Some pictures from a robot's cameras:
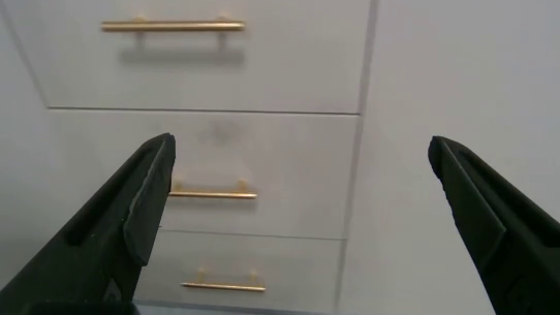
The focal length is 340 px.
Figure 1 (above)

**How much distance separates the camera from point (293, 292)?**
65.7cm

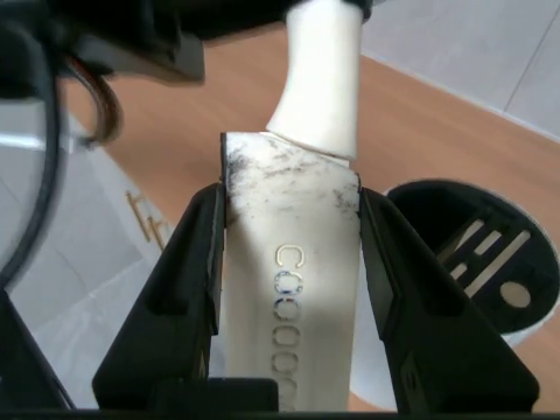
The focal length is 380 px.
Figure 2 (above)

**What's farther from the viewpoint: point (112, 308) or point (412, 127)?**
point (112, 308)

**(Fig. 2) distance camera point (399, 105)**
76.5cm

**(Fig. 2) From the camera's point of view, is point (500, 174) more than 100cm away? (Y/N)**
N

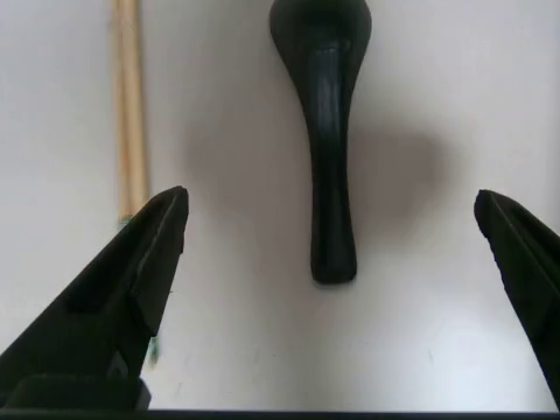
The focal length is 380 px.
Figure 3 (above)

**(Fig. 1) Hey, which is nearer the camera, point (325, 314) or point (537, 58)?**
point (537, 58)

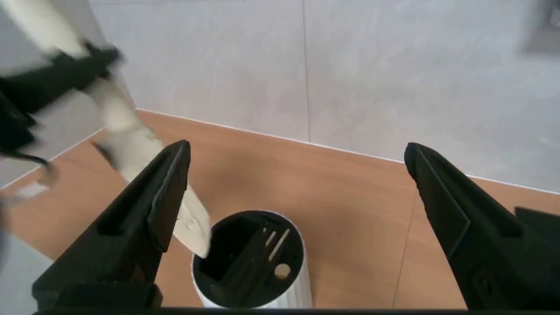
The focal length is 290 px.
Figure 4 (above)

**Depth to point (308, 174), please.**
77.7cm

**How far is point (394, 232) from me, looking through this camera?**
62.2cm

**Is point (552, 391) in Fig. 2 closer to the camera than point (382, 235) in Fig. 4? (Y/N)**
Y

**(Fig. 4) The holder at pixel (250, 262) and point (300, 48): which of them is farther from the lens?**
point (300, 48)

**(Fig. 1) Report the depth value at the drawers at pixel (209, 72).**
38.5cm

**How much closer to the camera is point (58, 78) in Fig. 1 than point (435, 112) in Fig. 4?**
22.6cm

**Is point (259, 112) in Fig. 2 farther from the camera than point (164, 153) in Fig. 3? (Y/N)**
Y

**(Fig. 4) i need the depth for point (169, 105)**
102.4cm

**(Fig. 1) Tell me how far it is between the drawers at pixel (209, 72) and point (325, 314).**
58.6cm

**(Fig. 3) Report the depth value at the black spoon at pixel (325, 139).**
17.7cm

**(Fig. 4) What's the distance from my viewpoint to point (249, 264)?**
36.1cm

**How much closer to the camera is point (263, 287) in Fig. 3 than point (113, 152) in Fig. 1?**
26.7cm

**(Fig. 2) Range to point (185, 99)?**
83.1cm

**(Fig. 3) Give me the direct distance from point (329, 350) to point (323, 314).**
1.9cm

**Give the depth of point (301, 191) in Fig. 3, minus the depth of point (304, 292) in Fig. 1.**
-46.0cm

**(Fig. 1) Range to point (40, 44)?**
37.4cm

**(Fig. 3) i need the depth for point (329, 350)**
19.4cm

